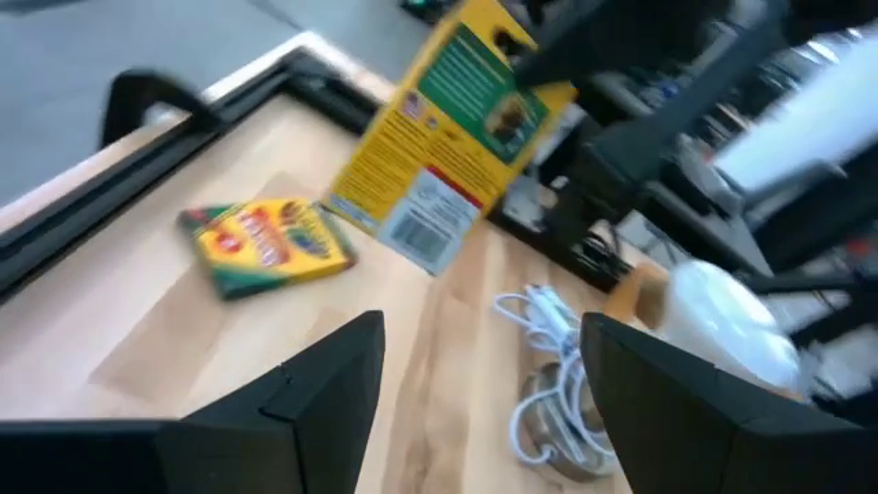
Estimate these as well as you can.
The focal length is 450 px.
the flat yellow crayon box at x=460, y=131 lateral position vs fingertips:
Left by 0.3 centimetres
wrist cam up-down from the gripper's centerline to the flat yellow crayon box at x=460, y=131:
Up by 3.8 centimetres
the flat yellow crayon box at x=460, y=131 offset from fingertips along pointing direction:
11.2 centimetres
